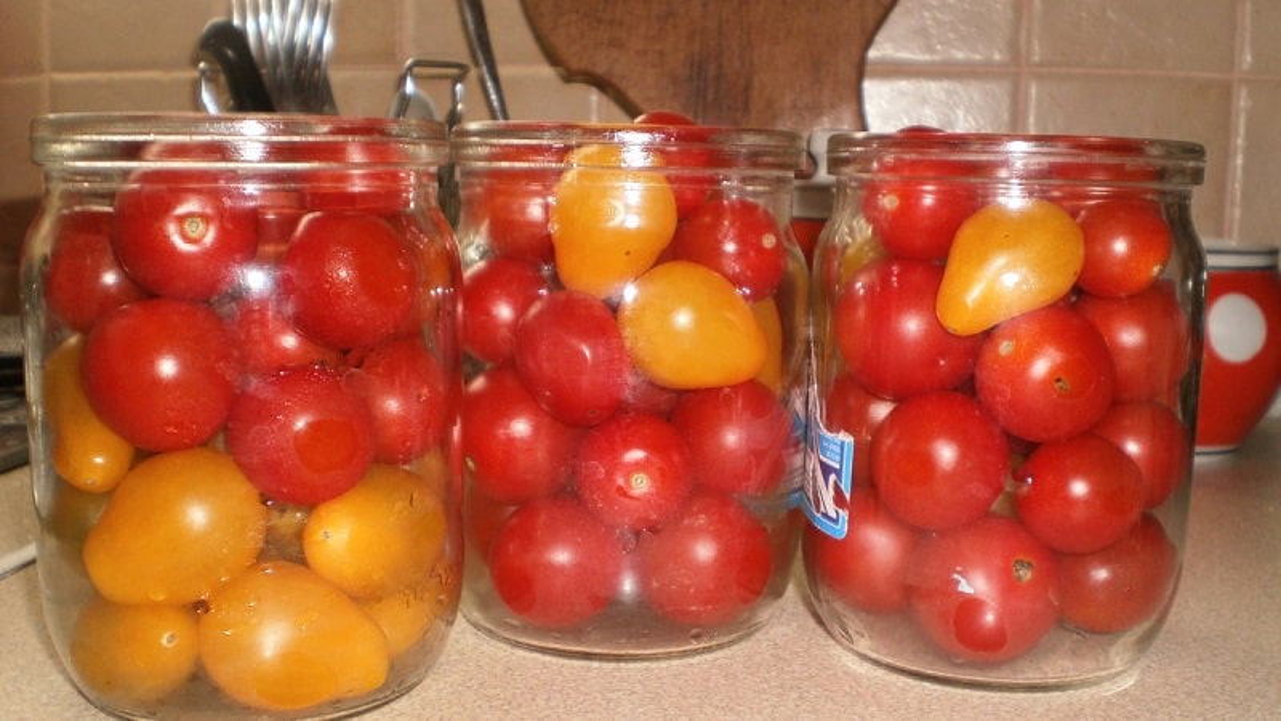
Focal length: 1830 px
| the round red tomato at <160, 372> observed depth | 37.5 cm |
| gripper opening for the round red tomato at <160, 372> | 3.3 cm |
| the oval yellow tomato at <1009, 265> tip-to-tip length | 3.6 cm |
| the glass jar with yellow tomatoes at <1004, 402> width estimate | 8.7 cm |
